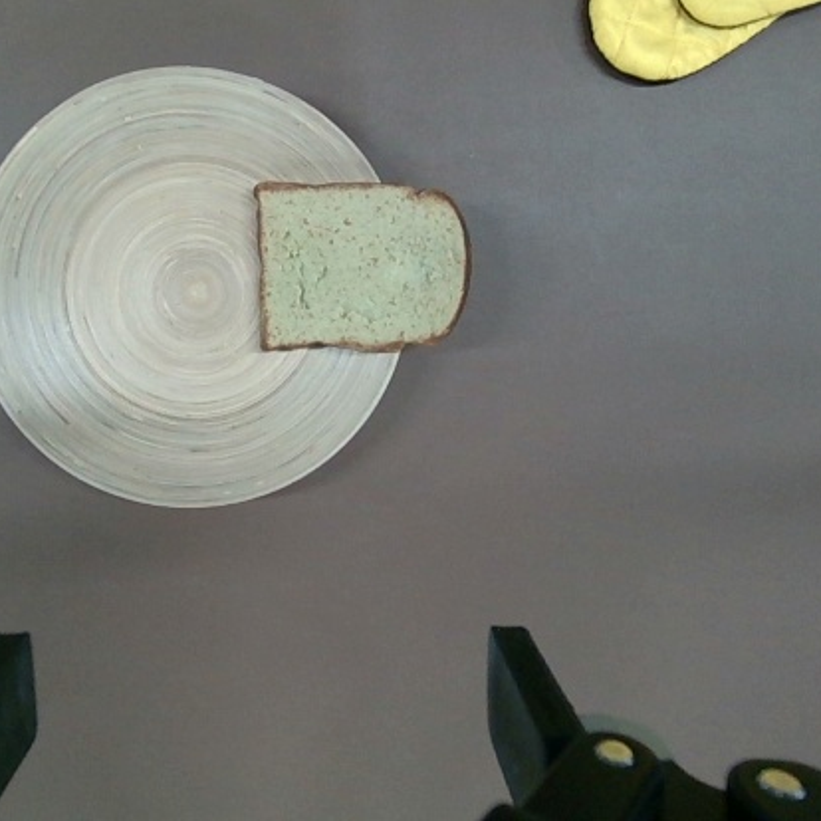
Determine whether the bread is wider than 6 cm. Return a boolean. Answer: True
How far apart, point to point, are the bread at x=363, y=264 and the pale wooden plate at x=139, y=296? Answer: Approximately 16.7 cm.
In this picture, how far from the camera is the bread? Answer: Approximately 50.6 cm.
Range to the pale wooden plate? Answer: Approximately 55.5 cm.
